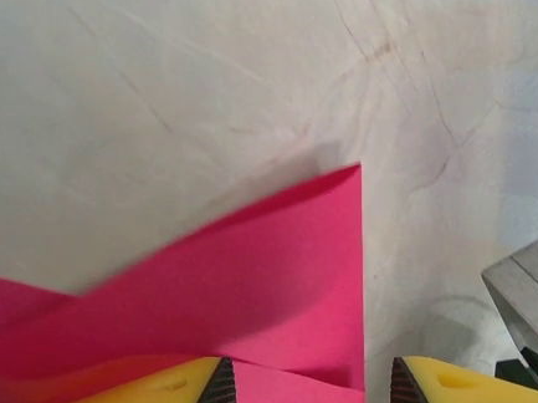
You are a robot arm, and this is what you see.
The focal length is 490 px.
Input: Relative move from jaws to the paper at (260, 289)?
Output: Left 1.0 centimetres; up 1.3 centimetres; forward 1.2 centimetres
